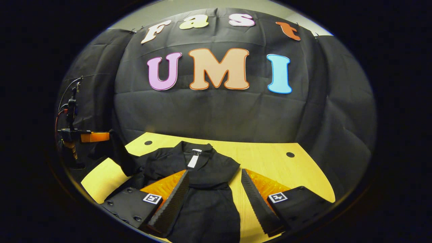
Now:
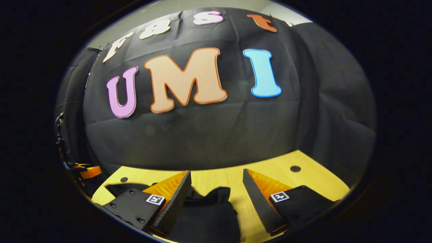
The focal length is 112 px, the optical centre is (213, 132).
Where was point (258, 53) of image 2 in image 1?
[279, 58]
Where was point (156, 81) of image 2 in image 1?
[197, 67]
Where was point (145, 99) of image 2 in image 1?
[185, 78]
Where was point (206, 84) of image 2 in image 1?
[235, 75]
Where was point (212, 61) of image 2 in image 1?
[242, 59]
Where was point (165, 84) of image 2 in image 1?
[204, 70]
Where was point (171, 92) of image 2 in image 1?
[208, 77]
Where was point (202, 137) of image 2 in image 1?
[225, 112]
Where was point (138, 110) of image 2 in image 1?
[177, 85]
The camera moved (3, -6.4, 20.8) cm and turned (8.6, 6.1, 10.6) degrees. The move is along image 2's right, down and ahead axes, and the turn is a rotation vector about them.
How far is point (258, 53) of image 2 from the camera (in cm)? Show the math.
Same point in image 1: (279, 58)
Lens distortion: too large to triangulate
Depth by eye ≈ 38.4 cm
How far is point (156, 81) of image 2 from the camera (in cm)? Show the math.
Same point in image 1: (197, 67)
Lens distortion: too large to triangulate
Depth by eye ≈ 40.0 cm
